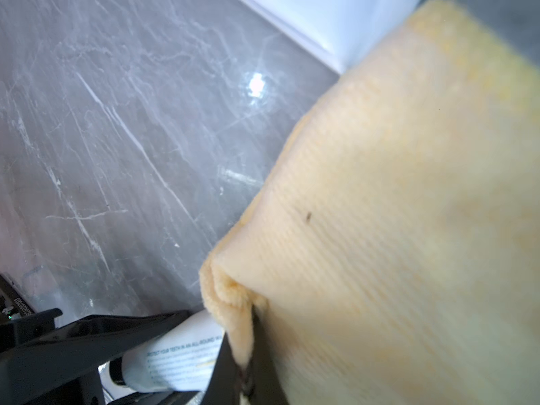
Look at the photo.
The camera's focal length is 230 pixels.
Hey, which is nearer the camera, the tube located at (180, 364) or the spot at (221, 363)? The spot at (221, 363).
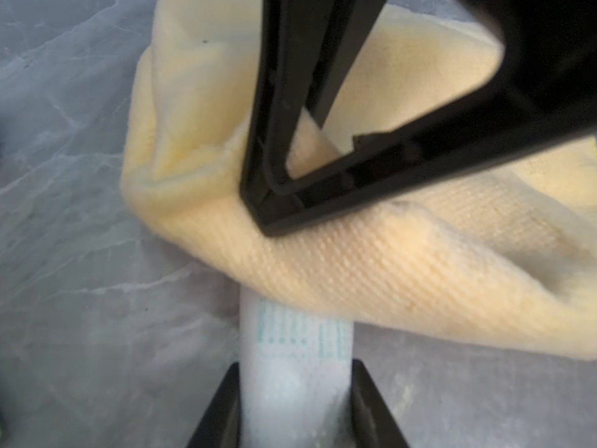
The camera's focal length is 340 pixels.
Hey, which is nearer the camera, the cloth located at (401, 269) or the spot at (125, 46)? The cloth located at (401, 269).
